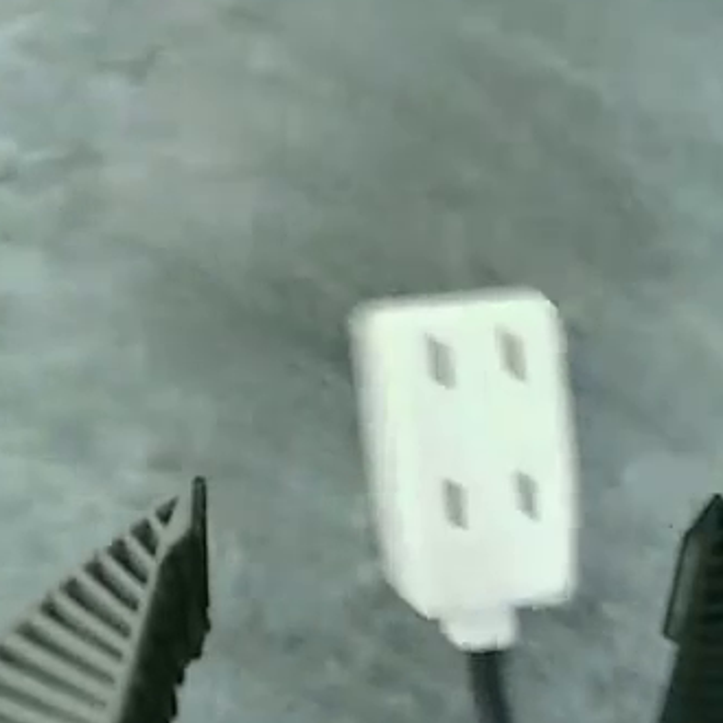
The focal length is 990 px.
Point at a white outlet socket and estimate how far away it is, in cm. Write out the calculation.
Position in the image: (465, 452)
Edge pixels: (451, 295), (494, 647)
Apparent size = √((494 - 451)² + (647 - 295)²) = 355 px
Physical size ≈ 5.8 cm
Distance from the camera = focal length · physical size / apparent size = 990 · 5.8 / 355 = 16.2 cm
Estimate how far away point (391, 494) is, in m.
0.159
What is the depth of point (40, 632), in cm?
9.6
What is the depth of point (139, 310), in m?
0.166
